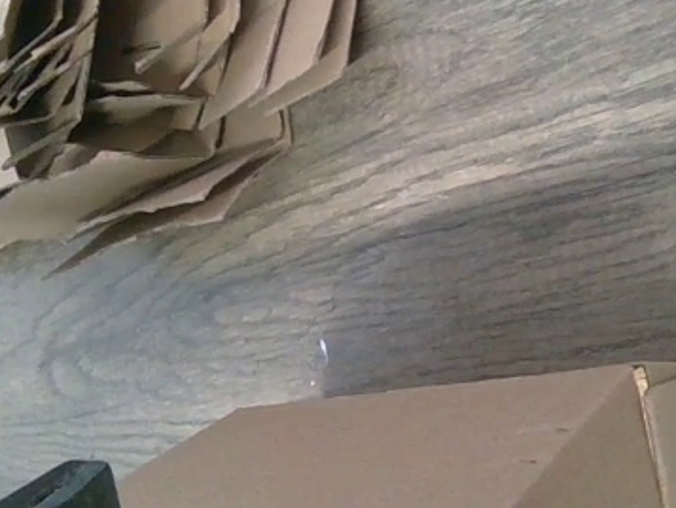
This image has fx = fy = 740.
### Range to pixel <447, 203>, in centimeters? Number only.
30.2

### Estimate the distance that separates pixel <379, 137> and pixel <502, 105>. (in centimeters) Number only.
6.5

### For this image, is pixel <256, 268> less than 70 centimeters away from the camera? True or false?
True

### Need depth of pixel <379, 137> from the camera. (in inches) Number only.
13.0

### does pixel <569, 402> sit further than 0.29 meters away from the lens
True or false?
False

